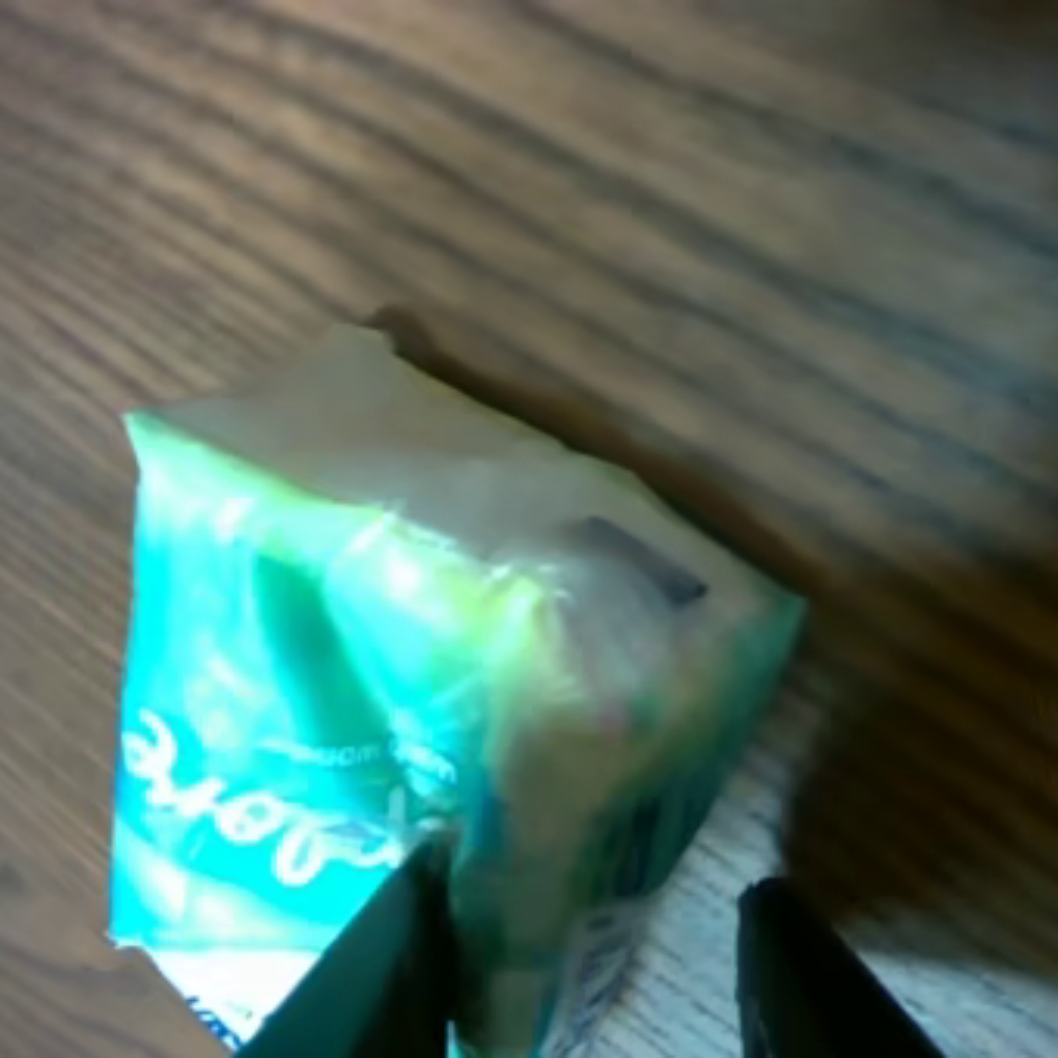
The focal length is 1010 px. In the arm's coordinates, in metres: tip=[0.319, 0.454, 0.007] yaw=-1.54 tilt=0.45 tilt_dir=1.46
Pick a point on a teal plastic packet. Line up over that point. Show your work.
Teal plastic packet: at (455, 651)
Where the gripper would land: (621, 926)
Error right in the image ≈ -0.008 m
Error up in the image ≈ 0.032 m
Image right, in the arm's axes = (cos(yaw), sin(yaw)) = (cos(-1.54), sin(-1.54)) = (0.031, -1.000)
Image up, in the arm's axes = (-sin(yaw), cos(yaw)) = (1.000, 0.031)
Move = error right × image right + error up × image up = -0.008 × (0.031, -1.000) + 0.032 × (1.000, 0.031) = (0.032, 0.009) m
Target = tip + move = (0.319, 0.454) + (0.032, 0.009) = (0.351, 0.463) m
Distance to move = √(0.032² + 0.009²) = 0.033 m
Lined up before moving (within 0.02 m)? 0.033 ≥ 0.02, so no
